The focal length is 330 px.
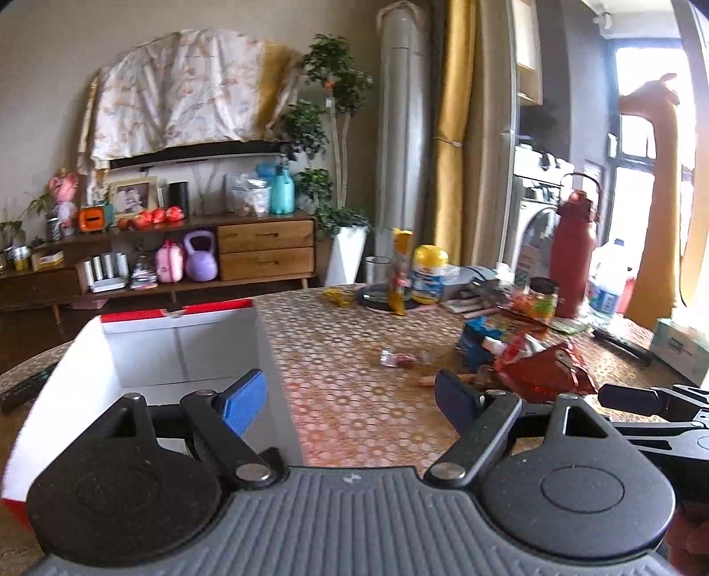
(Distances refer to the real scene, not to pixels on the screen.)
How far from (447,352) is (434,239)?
4.379 ft

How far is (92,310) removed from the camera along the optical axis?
150.9 centimetres

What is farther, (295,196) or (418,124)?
(295,196)

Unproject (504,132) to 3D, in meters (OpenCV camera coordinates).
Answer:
(0.770, -0.823, 1.402)

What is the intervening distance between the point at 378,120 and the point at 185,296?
1490 mm

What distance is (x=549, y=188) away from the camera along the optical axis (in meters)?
1.73

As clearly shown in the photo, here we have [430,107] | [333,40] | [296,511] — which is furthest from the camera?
[430,107]

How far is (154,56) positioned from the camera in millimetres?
1229

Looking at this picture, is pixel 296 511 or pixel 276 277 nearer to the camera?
pixel 296 511

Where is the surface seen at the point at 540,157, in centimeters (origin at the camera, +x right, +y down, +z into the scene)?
(113.2, -82.3, 162.6)

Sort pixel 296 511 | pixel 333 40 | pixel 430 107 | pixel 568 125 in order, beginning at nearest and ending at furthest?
pixel 296 511 < pixel 333 40 < pixel 430 107 < pixel 568 125

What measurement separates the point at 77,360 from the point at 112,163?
1.78 m

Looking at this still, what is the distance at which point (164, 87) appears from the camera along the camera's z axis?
1.32m

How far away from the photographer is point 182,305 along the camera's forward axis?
165.3 centimetres

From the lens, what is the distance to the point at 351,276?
74.43 inches

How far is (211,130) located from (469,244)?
1.51 m

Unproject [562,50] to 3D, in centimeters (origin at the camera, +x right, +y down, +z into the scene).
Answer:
(149.7, -173.4, 148.8)

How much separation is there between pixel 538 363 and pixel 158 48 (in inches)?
83.70

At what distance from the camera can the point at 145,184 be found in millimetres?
1571

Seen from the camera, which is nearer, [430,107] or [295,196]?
[430,107]

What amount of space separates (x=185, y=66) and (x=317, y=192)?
1.07 m

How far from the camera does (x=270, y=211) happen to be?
1691 millimetres

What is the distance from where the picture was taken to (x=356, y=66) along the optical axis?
161.5 cm
